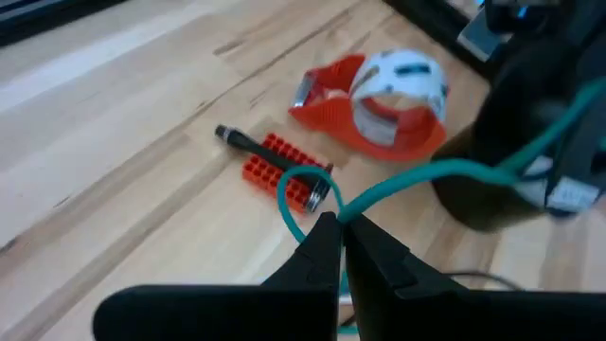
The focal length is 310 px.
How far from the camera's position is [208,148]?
258mm

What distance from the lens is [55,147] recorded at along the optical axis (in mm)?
223

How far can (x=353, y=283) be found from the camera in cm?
8.2

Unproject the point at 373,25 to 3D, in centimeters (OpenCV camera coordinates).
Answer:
(8.9, -19.6, 40.3)

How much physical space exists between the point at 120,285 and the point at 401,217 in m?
0.229

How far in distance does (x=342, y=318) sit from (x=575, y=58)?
205 millimetres

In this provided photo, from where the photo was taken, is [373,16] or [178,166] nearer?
[178,166]

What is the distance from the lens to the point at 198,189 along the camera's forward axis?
24.0cm

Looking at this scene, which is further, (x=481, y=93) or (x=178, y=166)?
(x=481, y=93)

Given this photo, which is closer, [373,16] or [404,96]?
[404,96]

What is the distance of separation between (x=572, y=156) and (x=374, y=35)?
0.333 meters

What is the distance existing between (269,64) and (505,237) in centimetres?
29.9

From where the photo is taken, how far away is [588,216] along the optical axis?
0.359m

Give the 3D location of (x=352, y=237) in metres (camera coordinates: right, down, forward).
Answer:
(0.013, 0.017, 0.082)

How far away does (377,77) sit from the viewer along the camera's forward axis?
237 mm

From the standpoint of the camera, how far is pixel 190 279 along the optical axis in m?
0.211

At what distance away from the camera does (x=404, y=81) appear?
231mm
